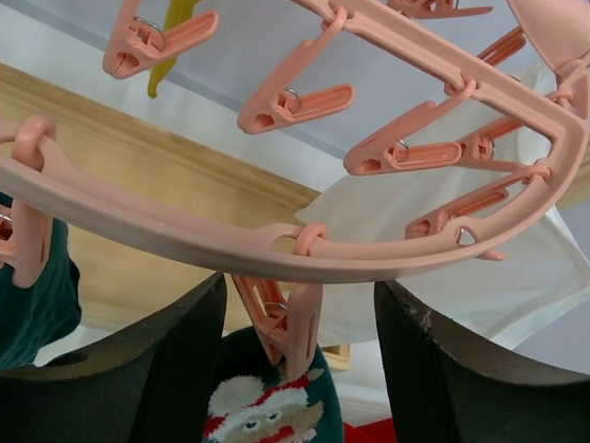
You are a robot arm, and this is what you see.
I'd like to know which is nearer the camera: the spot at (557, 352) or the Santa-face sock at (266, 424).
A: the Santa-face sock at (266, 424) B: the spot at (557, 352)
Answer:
A: the Santa-face sock at (266, 424)
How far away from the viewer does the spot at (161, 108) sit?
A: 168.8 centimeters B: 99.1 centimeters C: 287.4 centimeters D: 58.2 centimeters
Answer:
D: 58.2 centimeters
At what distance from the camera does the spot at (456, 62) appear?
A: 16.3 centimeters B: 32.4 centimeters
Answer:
A: 16.3 centimeters
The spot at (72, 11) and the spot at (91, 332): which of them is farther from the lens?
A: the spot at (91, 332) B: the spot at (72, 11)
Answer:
B: the spot at (72, 11)
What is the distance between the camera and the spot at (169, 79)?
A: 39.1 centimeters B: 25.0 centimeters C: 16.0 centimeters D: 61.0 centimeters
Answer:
D: 61.0 centimeters
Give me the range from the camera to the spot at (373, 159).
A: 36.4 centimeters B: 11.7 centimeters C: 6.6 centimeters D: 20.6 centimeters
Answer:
D: 20.6 centimeters
